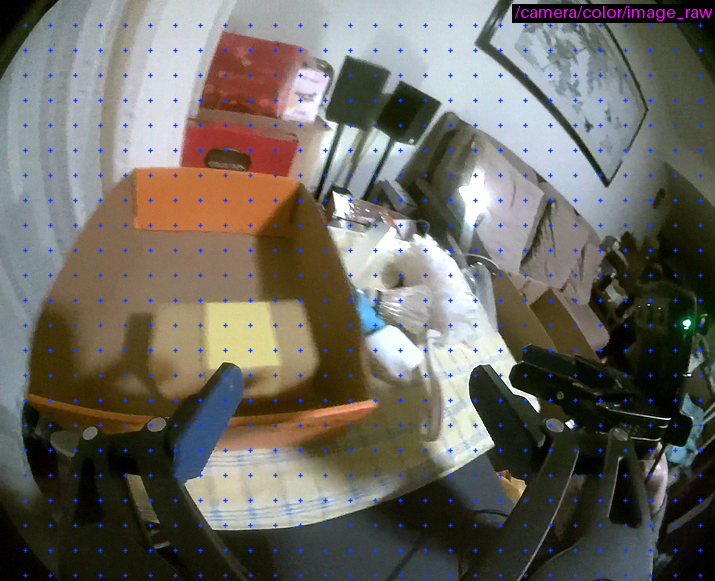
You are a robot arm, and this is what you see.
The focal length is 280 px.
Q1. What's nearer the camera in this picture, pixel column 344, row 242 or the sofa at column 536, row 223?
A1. For pixel column 344, row 242 versus the sofa at column 536, row 223, closer to the camera is pixel column 344, row 242.

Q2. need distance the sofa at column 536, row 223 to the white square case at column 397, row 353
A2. Straight-line distance, the sofa at column 536, row 223 to the white square case at column 397, row 353: 1.401 metres.

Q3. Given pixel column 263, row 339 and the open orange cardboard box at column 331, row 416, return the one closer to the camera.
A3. The nearer to the camera, of pixel column 263, row 339 and the open orange cardboard box at column 331, row 416, is the open orange cardboard box at column 331, row 416.

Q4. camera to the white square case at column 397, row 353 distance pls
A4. The white square case at column 397, row 353 appears at a camera distance of 0.303 metres.

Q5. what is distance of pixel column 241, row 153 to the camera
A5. The camera sees pixel column 241, row 153 at a depth of 0.552 metres.

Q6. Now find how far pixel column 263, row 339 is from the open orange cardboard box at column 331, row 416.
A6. The straight-line distance between the open orange cardboard box at column 331, row 416 and pixel column 263, row 339 is 0.071 metres.

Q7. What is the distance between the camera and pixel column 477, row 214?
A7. Measured from the camera, pixel column 477, row 214 is 0.782 metres away.

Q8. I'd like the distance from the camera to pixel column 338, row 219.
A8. In this image, the depth of pixel column 338, row 219 is roughly 0.736 metres.

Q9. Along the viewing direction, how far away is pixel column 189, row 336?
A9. The estimated depth of pixel column 189, row 336 from the camera is 0.160 metres.

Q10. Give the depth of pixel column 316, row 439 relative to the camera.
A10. From the viewpoint of this photo, pixel column 316, row 439 is 0.214 metres away.

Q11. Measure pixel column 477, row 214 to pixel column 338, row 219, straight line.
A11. Between pixel column 477, row 214 and pixel column 338, row 219, the distance is 0.433 metres.

